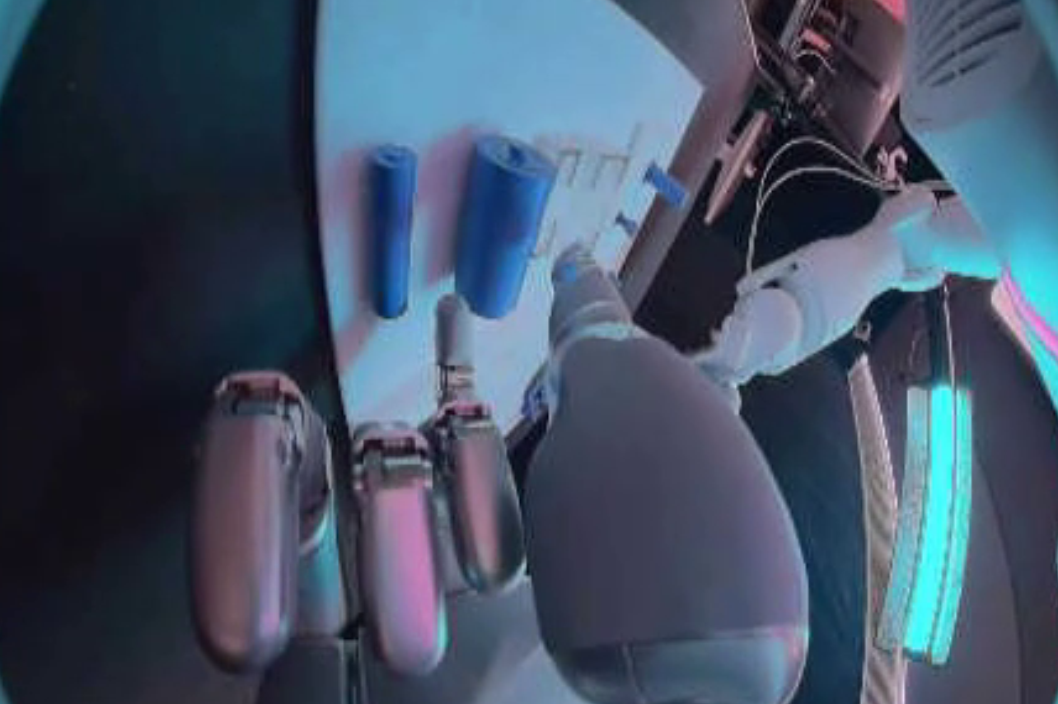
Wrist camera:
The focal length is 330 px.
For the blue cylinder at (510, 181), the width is 3.0 cm.
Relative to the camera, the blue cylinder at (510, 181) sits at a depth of 11.3 cm.
